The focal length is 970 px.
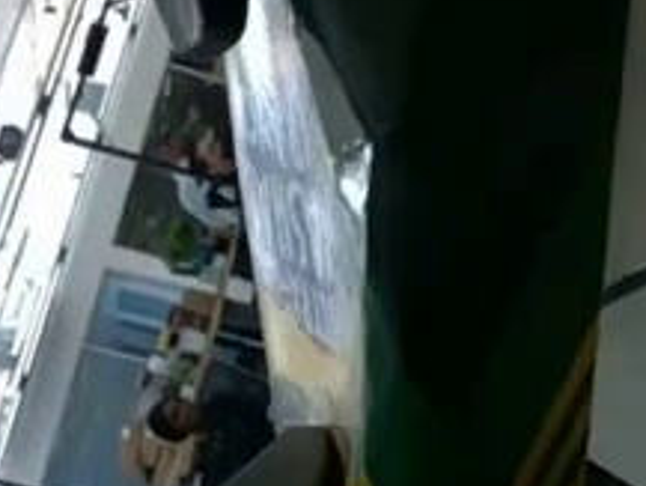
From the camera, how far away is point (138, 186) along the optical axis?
426.3cm

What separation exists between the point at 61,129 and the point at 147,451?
147.0 cm

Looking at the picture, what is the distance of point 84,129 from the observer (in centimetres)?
432.6

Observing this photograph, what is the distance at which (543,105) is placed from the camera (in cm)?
6.3

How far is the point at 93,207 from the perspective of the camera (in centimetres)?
424.8

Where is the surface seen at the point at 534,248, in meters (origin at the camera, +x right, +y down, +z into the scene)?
(0.014, 0.000, 0.066)

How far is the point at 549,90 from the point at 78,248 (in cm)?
428.1

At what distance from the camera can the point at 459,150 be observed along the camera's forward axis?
0.209ft

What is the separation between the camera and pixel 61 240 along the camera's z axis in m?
4.217

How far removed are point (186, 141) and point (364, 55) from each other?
430.1 centimetres

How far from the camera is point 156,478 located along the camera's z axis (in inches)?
154.46

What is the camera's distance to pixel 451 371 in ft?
0.217

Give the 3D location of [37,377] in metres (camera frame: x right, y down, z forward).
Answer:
(-1.207, 0.569, 4.072)

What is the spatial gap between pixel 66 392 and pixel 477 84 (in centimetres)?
418.4

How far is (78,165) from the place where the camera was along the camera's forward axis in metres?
4.285

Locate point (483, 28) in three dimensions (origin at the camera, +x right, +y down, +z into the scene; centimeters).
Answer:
(1.0, -1.4, 6.2)
